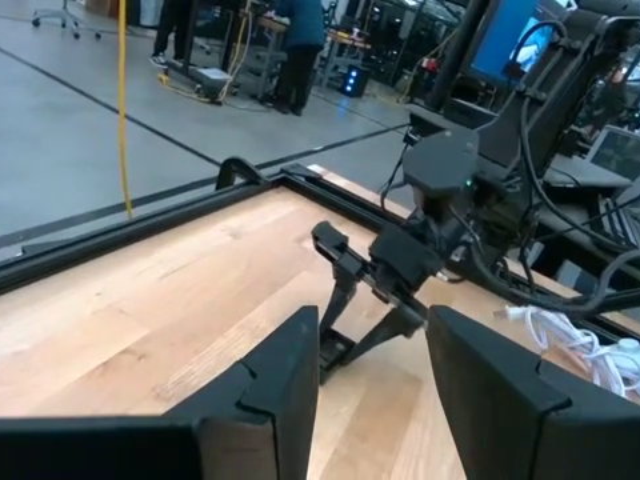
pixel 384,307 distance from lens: 53.8 cm.
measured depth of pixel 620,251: 80.6 cm.
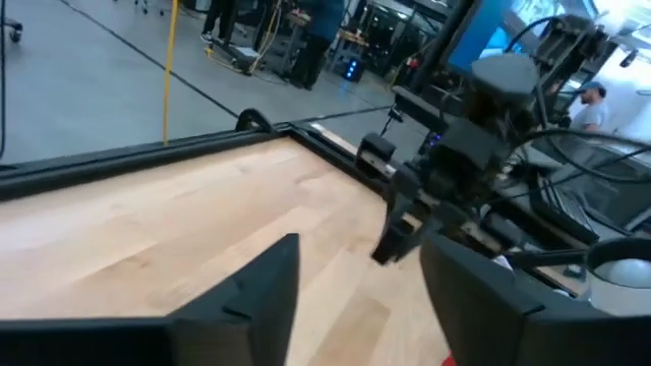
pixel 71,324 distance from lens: 3.5 cm.
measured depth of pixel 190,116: 258.2 cm.
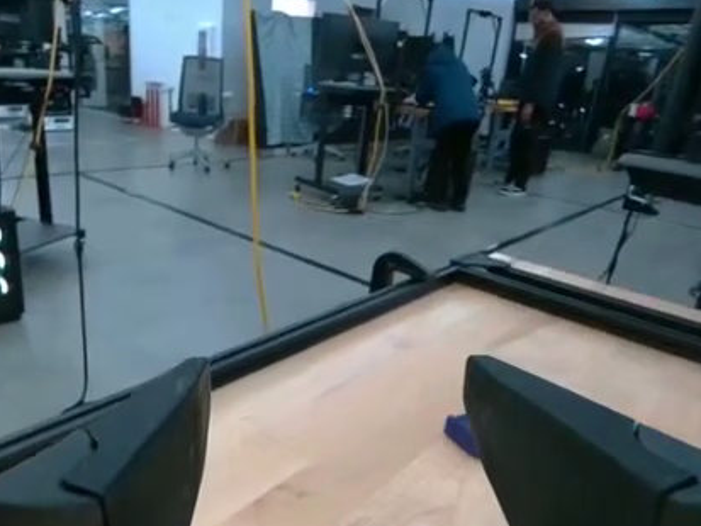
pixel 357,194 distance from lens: 453.3 cm.
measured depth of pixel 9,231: 217.6 cm.
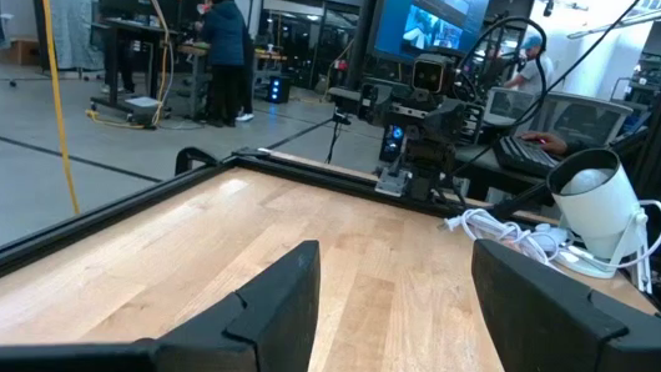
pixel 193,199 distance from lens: 62.6 cm.
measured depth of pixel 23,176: 261.5 cm.
